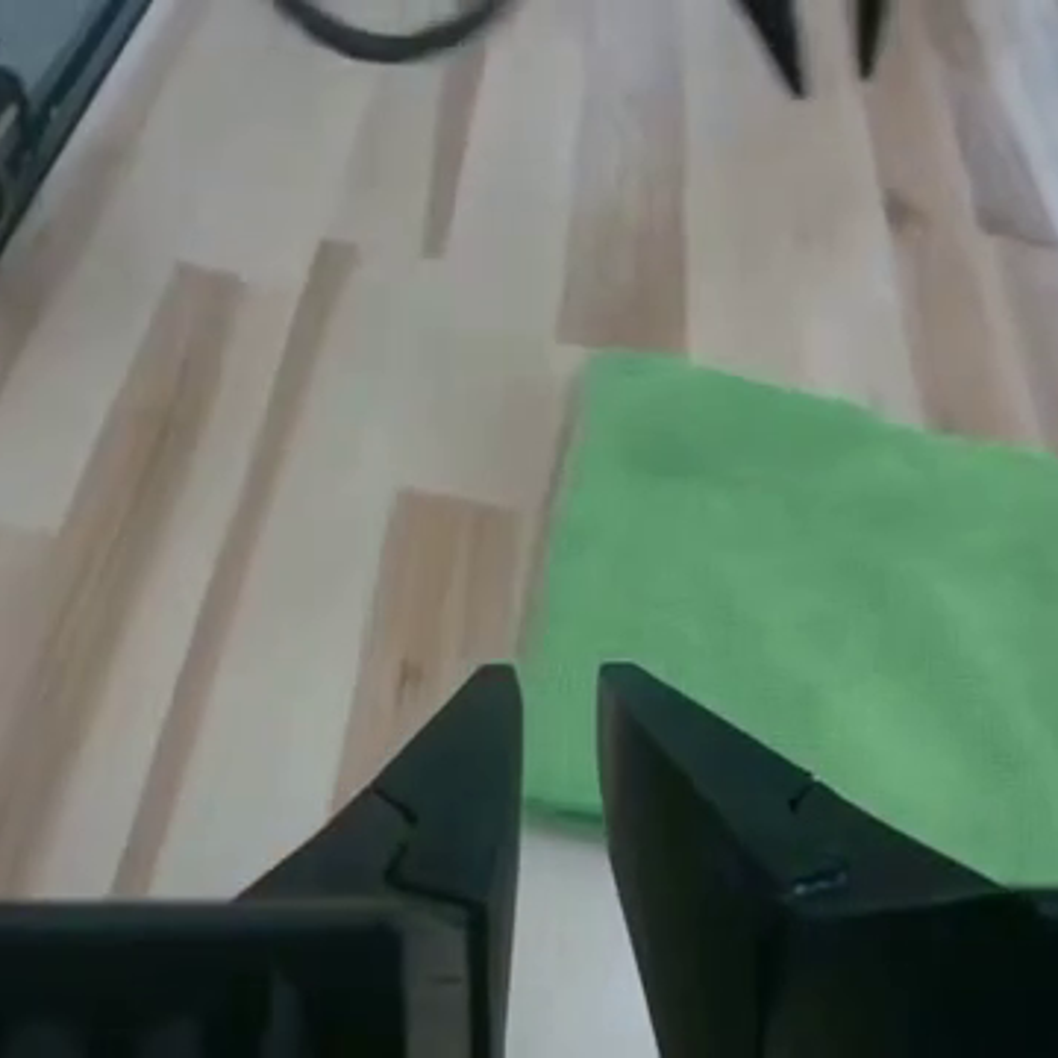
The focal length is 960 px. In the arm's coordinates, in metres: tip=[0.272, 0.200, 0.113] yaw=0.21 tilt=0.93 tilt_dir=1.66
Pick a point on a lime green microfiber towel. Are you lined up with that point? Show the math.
Lime green microfiber towel: at (909, 592)
Where the gripper would land if lowered vertically: (419, 915)
Gap right in the image ≈ 0.150 m
Gap up in the image ≈ 0.098 m
Image right, in the arm's axes = (cos(yaw), sin(yaw)) = (cos(0.21), sin(0.21)) = (0.978, 0.208)
Image up, in the arm's axes = (-sin(yaw), cos(yaw)) = (-0.208, 0.978)
Move = gap right · image right + gap up · image up = 0.150 · (0.978, 0.208) + 0.098 · (-0.208, 0.978) = (0.126, 0.127) m
New position = tip + move = (0.272, 0.200) + (0.126, 0.127) = (0.398, 0.327) m
Length of the move = √(0.126² + 0.127²) = 0.179 m
Lined up (within 0.02 m)? 0.179 ≥ 0.02, so no
